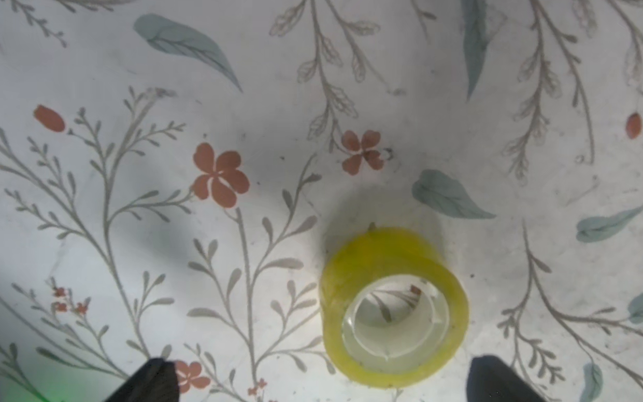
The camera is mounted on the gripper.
### Let me know the depth of the spot at (481, 73). [cm] Reply in plain English.
Somewhere near 10.5 centimeters.

### Let me know the depth of the spot at (286, 257). [cm] Reply in plain English.
Somewhere near 12.2 centimeters.

### Let me know the depth of the spot at (222, 200). [cm] Reply in plain English.
Somewhere near 11.3 centimeters.

### Let me know the depth of the spot at (618, 372). [cm] Reply in plain English.
Somewhere near 15.4 centimeters.

### Let me know the depth of the spot at (154, 80). [cm] Reply in plain English.
Somewhere near 9.9 centimeters.

### Let me know the depth of the spot at (243, 22). [cm] Reply in plain English.
Somewhere near 9.5 centimeters.

